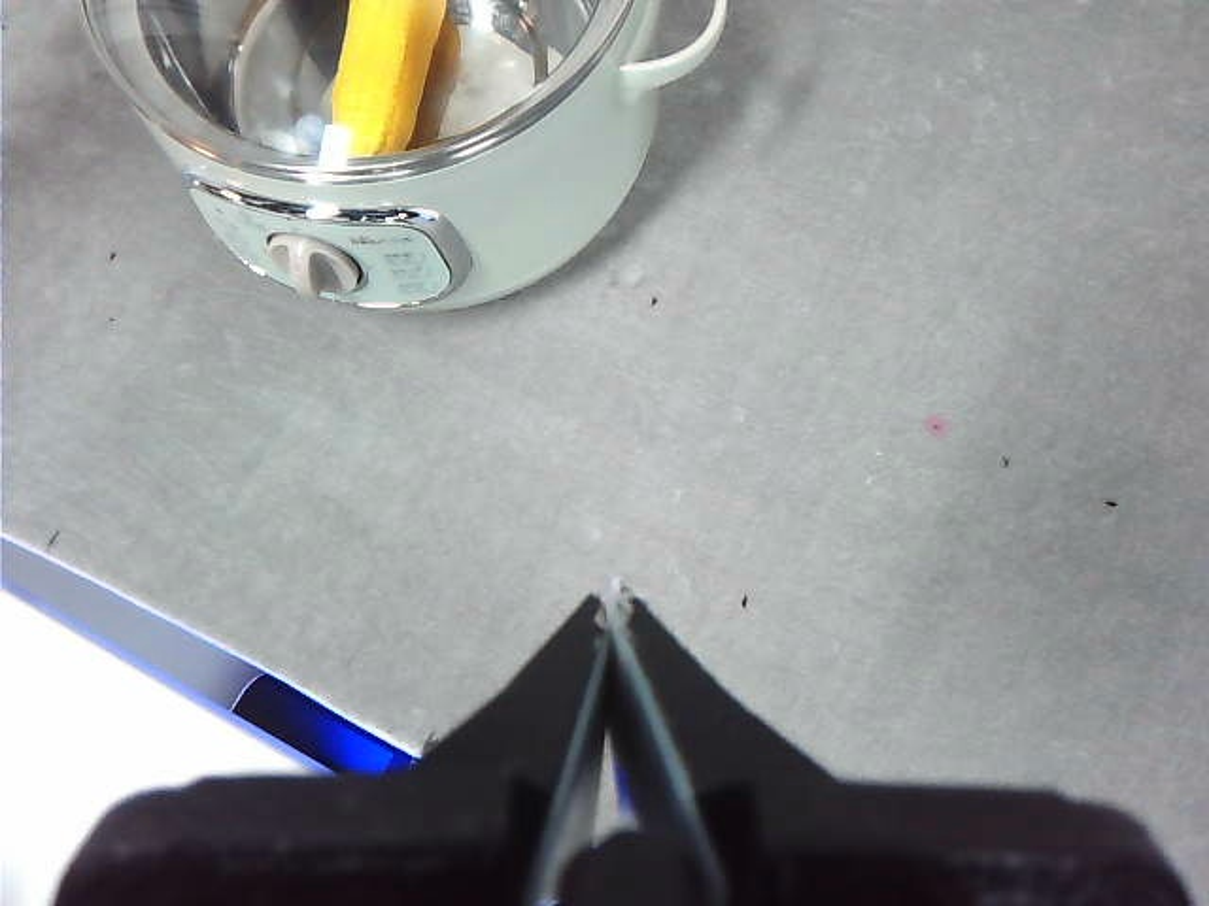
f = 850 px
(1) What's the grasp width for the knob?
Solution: 1.4 inches
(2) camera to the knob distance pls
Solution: 14.7 inches
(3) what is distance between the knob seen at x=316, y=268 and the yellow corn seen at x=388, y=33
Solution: 4.8 inches
